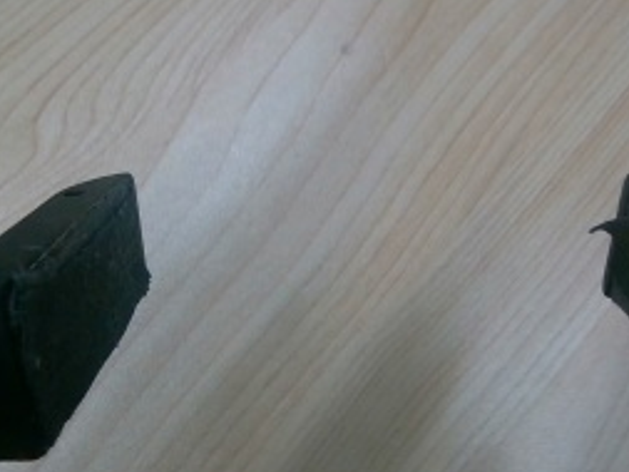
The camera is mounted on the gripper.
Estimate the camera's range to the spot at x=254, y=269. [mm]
~142 mm

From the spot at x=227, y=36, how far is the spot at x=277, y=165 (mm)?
~49 mm

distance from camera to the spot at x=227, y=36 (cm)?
~16.8 cm

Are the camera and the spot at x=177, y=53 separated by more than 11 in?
no

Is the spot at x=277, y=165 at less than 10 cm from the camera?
no

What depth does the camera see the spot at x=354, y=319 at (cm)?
~13.8 cm

